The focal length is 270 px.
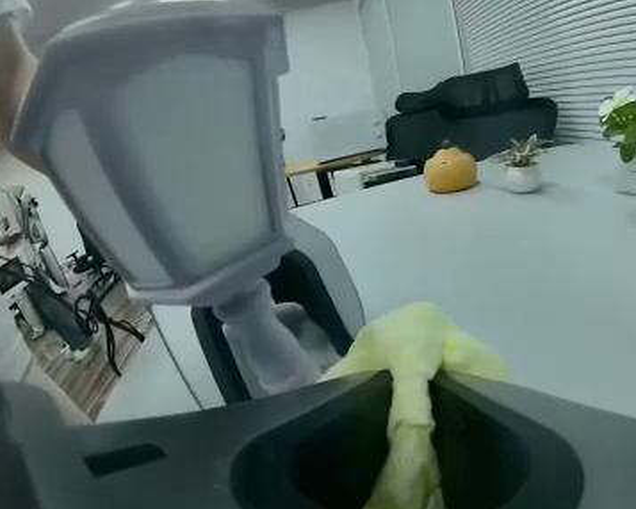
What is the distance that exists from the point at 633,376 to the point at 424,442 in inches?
4.75

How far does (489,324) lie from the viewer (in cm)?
15.3

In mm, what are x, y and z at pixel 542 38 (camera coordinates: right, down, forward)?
(685, -743, 519)

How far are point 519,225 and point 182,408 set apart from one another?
0.371 meters

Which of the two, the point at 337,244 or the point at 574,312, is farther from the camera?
the point at 337,244

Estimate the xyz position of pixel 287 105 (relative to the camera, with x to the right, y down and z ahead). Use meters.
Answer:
(-0.465, -1.846, 3.223)

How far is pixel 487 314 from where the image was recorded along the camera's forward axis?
0.162 metres

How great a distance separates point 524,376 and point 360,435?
100 mm

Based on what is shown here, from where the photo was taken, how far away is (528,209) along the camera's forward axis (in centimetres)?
27.4

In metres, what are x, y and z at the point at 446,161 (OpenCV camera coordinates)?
(0.216, -0.166, 0.413)

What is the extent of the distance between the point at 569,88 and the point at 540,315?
908 mm

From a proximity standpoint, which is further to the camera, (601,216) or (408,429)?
(601,216)

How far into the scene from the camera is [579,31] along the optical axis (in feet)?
1.219

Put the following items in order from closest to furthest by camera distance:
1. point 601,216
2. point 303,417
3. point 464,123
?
point 303,417
point 601,216
point 464,123

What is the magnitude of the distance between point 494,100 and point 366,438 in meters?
1.062

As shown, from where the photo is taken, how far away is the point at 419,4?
125.3cm

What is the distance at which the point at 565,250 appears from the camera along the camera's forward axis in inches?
7.00

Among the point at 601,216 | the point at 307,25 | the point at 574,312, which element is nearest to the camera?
the point at 574,312

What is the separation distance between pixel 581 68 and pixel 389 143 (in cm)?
120.4

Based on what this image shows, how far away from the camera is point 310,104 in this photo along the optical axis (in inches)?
125.91

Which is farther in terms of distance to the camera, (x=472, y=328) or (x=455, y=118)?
(x=455, y=118)

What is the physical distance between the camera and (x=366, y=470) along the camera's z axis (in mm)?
88

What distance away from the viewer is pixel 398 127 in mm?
1473
